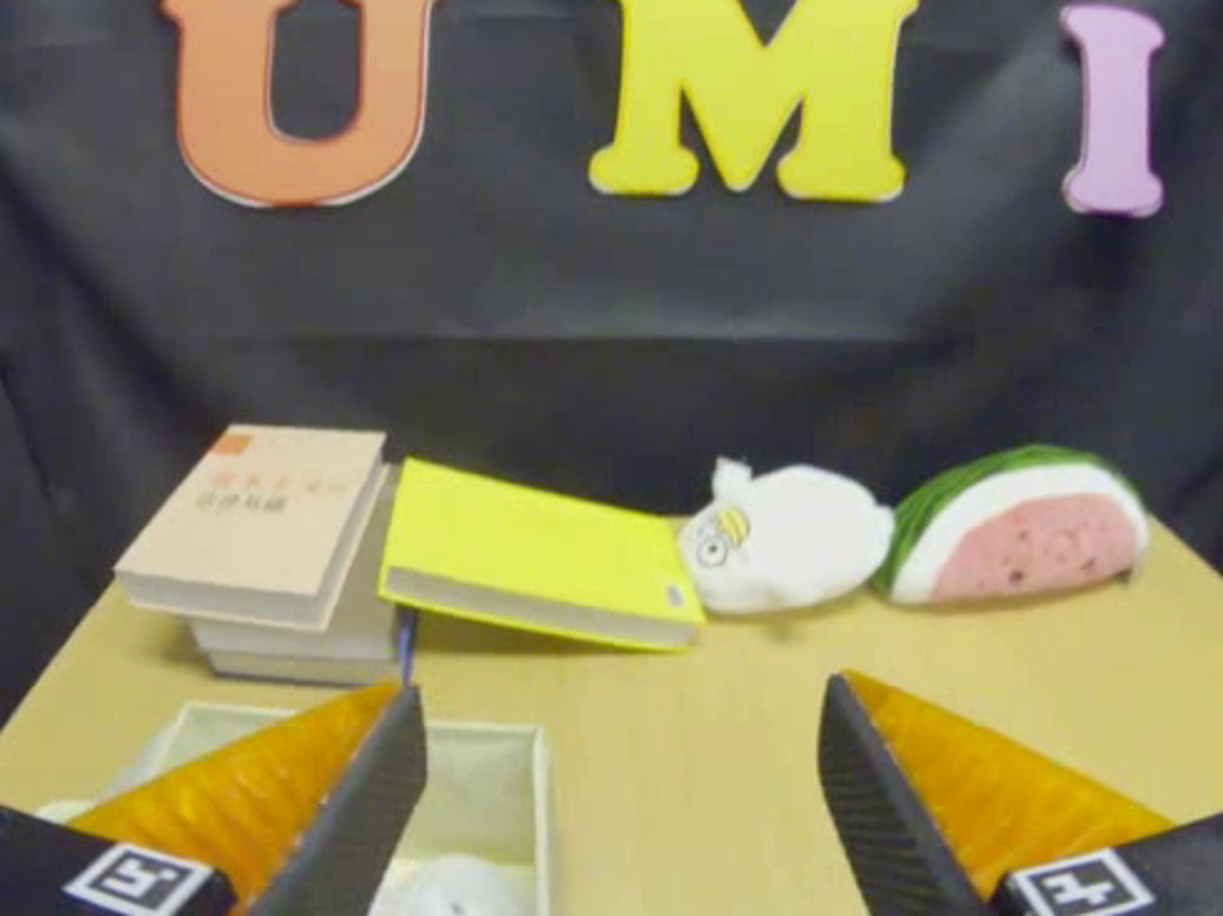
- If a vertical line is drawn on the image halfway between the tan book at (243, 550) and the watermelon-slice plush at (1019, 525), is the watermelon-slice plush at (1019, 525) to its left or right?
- right
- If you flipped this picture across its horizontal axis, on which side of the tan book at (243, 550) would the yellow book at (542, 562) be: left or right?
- right
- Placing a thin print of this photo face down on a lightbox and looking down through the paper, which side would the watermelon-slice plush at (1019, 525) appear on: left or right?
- left
